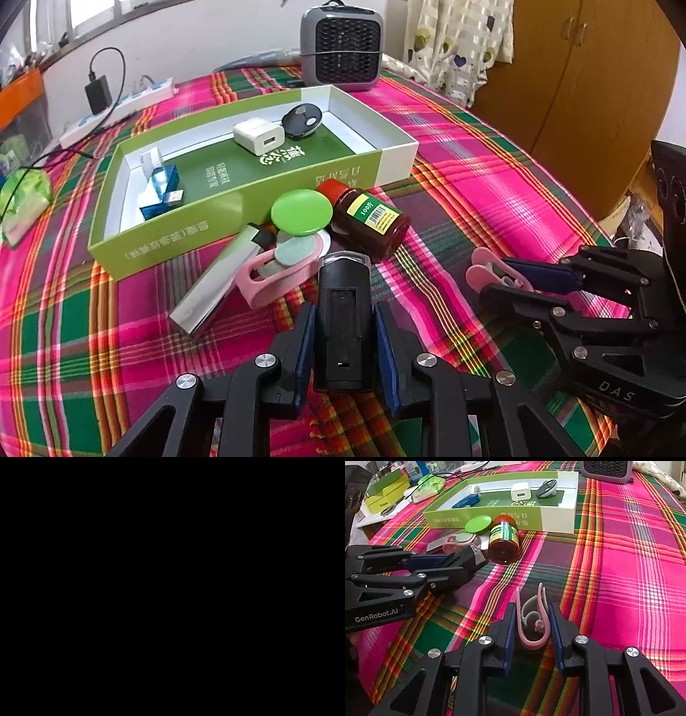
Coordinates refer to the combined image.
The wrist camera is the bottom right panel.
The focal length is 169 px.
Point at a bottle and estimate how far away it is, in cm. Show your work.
Location: (503, 541)
Edges: (489, 539), (518, 539)
Size in pixels = 518 - 489 = 29 px
Real size ≈ 2.9 cm
Depth = focal length · real size / size in pixels = 169 · 2.9 / 29 = 16.9 cm
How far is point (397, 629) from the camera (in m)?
0.128
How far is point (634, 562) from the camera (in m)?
0.151
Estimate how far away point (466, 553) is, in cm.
16.1
